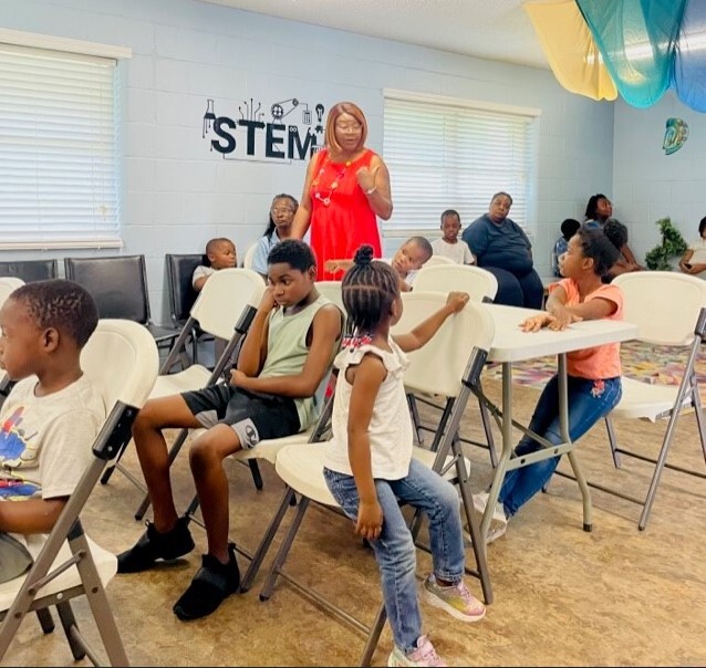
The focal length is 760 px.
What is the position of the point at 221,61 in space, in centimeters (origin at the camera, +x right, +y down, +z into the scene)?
(-84, -175, 486)

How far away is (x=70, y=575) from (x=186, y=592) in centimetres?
66

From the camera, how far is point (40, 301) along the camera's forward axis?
137 cm

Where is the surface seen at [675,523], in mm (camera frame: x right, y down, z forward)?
(1102, 648, 2594)

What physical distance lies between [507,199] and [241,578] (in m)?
4.38

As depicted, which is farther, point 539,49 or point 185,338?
point 539,49

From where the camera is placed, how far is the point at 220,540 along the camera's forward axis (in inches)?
79.0

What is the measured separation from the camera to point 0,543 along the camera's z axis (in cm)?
133

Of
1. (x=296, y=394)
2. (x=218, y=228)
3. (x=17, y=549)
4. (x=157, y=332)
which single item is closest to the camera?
(x=17, y=549)

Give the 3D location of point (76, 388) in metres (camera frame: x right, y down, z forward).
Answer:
(-0.51, 0.10, 1.40)

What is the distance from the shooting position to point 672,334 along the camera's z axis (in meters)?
2.72

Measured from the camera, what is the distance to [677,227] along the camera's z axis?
739 centimetres

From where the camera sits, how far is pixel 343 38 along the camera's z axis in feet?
17.8

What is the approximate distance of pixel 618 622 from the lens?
1893 millimetres

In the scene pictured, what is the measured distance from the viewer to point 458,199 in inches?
258

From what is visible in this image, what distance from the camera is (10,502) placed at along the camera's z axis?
4.37ft

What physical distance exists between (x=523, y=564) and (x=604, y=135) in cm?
633

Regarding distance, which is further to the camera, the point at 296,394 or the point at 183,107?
the point at 183,107

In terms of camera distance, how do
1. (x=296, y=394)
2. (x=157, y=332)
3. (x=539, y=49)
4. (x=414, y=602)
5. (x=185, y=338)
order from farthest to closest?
(x=539, y=49)
(x=157, y=332)
(x=185, y=338)
(x=296, y=394)
(x=414, y=602)

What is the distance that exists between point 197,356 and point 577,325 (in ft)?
9.02

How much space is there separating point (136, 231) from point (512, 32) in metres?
3.09

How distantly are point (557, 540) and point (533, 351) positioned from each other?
779 millimetres

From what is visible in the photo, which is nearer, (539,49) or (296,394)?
(296,394)
